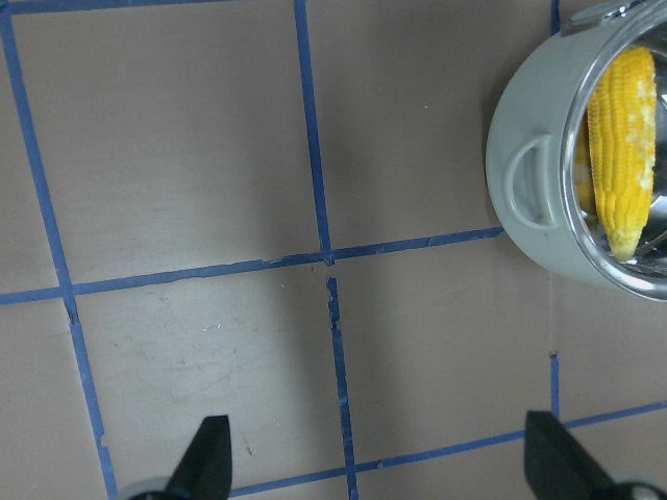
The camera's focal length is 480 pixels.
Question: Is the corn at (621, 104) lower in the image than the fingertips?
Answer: No.

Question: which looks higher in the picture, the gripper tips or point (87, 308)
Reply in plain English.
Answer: In the picture, point (87, 308) appears higher than the gripper tips.

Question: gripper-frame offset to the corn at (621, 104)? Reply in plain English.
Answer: 218 mm to the right, 150 mm up and 254 mm forward to reach the corn at (621, 104).

